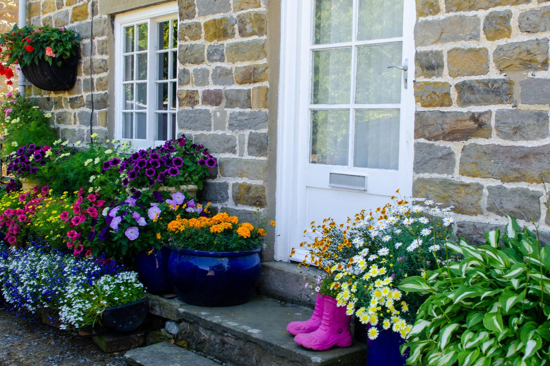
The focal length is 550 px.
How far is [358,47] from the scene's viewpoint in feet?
12.2

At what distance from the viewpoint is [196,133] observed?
460 centimetres

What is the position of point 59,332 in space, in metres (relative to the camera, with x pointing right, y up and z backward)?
(-1.61, -1.12, -4.10)

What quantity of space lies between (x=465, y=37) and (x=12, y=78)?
8.04 meters

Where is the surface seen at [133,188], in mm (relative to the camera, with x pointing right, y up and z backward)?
(-1107, -41, -4281)

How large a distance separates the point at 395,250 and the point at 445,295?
51cm

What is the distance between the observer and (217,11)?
4.38 metres

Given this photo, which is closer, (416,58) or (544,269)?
(544,269)

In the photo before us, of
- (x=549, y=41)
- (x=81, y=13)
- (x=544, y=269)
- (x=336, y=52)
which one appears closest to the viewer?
(x=544, y=269)

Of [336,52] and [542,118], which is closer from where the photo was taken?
[542,118]

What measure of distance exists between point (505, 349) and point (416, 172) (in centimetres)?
136

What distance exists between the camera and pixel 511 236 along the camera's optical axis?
265 cm

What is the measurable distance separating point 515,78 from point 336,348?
5.61 ft

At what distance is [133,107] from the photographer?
5.58 meters

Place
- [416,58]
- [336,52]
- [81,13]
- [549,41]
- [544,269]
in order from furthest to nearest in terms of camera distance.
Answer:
[81,13], [336,52], [416,58], [549,41], [544,269]

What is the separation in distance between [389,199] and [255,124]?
1.18m

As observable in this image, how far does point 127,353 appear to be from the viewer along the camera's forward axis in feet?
11.5

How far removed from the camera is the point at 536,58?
2.77 meters

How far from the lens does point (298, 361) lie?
2.91m

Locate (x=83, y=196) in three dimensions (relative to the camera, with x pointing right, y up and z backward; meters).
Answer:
(-1.69, -0.12, -4.84)

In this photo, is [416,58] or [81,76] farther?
[81,76]

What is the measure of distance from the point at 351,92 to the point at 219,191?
1.37 metres

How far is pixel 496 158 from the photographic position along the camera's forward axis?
2937 millimetres
